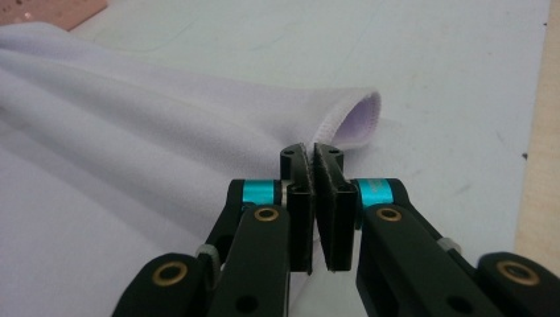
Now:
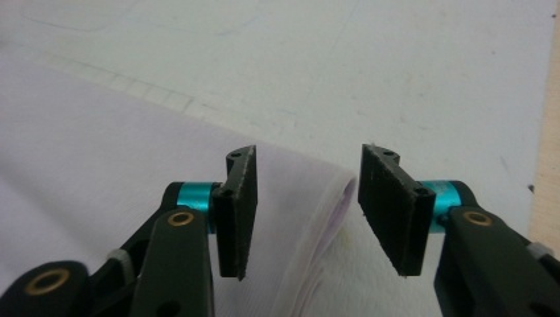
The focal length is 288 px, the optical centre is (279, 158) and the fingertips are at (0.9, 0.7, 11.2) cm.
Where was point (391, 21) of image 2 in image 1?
[399, 33]
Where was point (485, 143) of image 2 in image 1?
[482, 122]
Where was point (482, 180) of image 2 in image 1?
[479, 151]
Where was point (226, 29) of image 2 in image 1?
[258, 45]
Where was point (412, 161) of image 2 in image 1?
[416, 137]
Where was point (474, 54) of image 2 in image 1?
[473, 55]
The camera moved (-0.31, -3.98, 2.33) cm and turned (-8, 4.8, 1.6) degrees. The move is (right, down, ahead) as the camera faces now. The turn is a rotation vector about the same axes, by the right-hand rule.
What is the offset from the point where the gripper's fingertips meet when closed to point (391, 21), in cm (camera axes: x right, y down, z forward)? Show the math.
In image 1: (399, 33)
Lens distortion: small
Without the rotation = (399, 33) rotated by (8, -4.8, -1.6) degrees = (375, -16)
Shift in y = -16 - 21 = -37 px
Pixels from centre = -16 - 158 = -174 px
Depth = (focal length × move down - pixels from centre × move ahead) / shift = (288 × (-3.98) - (-174) × 2.33) / (-37) = (-1146.24 - (-405.42)) / (-37) = -740.82 / (-37) = 20.0 cm
Right of the camera = (x - centre x) × depth / focal length = (391 - 279) × 20.0 / 288 = 7.8 cm
Down from the camera = (y - centre y) × depth / focal length = (21 - 158) × 20.0 / 288 = -9.5 cm
Offset = (right, down, depth) - fingertips = (7.8, -9.5, 20.0) - (0.9, 0.7, 11.2) = (6.9, -10.2, 8.8) cm
Is that point where the fingertips would close? no
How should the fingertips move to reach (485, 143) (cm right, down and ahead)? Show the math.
In image 1: (482, 122)
Lens distortion: small
Without the rotation = (482, 122) rotated by (8, -4.8, -1.6) degrees = (451, 78)
Shift in y = 78 - 143 = -65 px
Pixels from centre = 78 - 158 = -80 px
Depth = (focal length × move down - pixels from centre × move ahead) / shift = (288 × (-3.98) - (-80) × 2.33) / (-65) = (-1146.24 - (-186.4)) / (-65) = -959.84 / (-65) = 14.8 cm
Right of the camera = (x - centre x) × depth / focal length = (485 - 279) × 14.8 / 288 = 10.6 cm
Down from the camera = (y - centre y) × depth / focal length = (143 - 158) × 14.8 / 288 = -0.8 cm
Offset = (right, down, depth) - fingertips = (10.6, -0.8, 14.8) - (0.9, 0.7, 11.2) = (9.7, -1.5, 3.6) cm
Is that point where the fingertips would close? no
